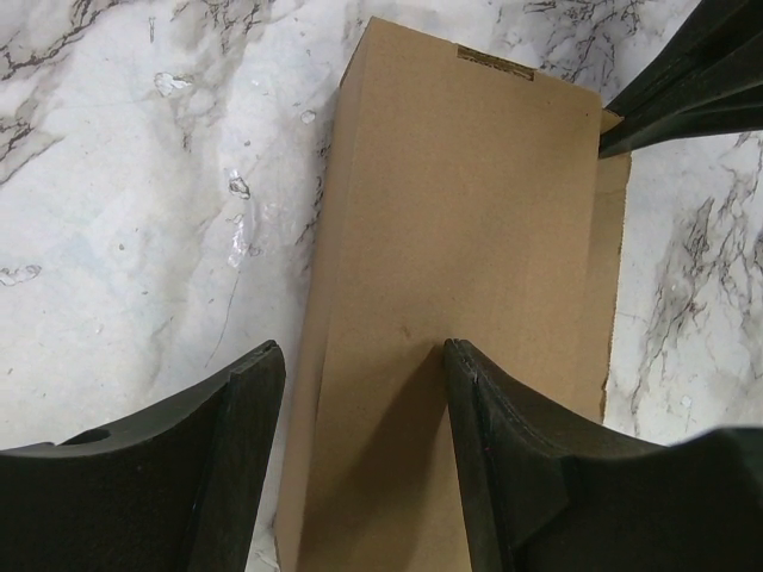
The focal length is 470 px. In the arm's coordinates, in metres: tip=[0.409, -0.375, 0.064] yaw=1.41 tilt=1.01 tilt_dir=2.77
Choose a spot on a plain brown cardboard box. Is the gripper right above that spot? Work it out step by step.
Plain brown cardboard box: pixel (465, 229)
Spot straight below the gripper: (363, 350)
Error right in the picture ~ 0.032 m
Error up in the picture ~ 0.040 m
Picture right, in the arm's axes = (cos(yaw), sin(yaw)) = (cos(1.41), sin(1.41)) = (0.160, 0.987)
Picture up, in the arm's axes = (-sin(yaw), cos(yaw)) = (-0.987, 0.160)
Move = error right * picture right + error up * picture up = 0.032 * (0.160, 0.987) + 0.040 * (-0.987, 0.160) = (-0.034, 0.038) m
Target = tip + move = (0.409, -0.375) + (-0.034, 0.038) = (0.375, -0.337) m
Distance to move = sqrt((-0.034)**2 + 0.038**2) = 0.051 m
Lined up (within 0.02 m)? 0.051 >= 0.02, so no
